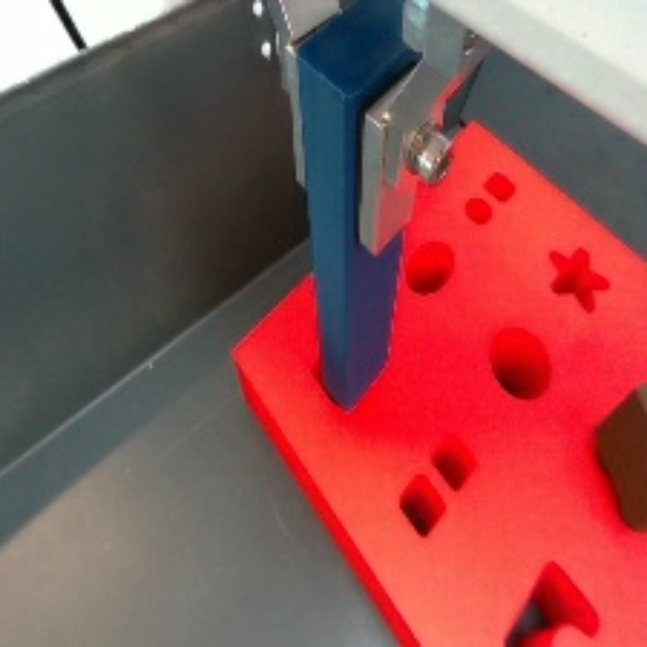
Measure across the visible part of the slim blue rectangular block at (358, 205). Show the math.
Real span: about 15.3 cm
Edges: (358, 4), (358, 398)
Span in pixels = 398 - 4 = 394 px
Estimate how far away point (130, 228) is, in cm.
27.2
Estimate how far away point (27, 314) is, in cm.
25.3
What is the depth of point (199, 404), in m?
0.30
